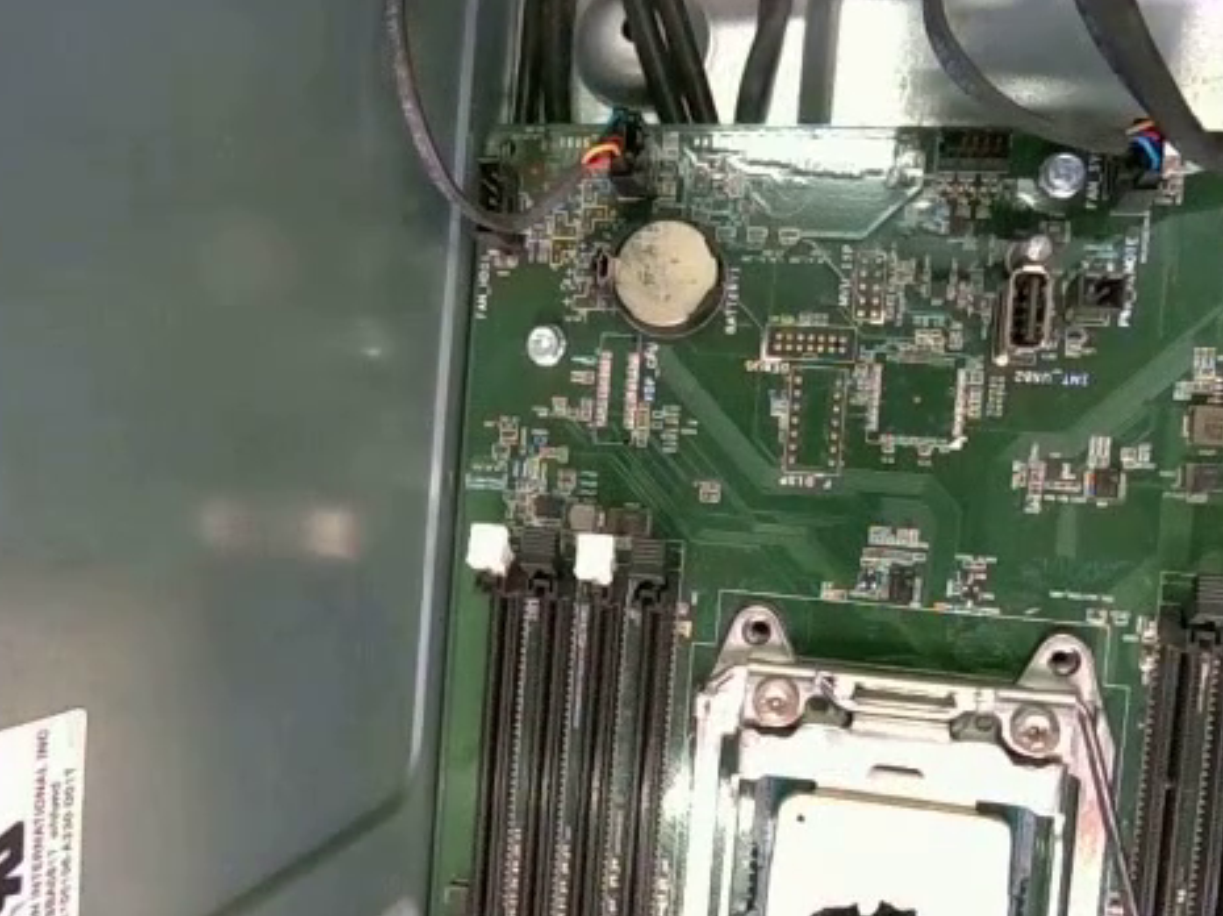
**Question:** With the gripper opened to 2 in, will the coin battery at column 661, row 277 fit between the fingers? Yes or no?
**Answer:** Yes.

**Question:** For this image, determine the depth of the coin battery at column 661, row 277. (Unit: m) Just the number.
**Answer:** 0.196

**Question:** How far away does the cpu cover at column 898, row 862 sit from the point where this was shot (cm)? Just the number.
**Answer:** 18.7

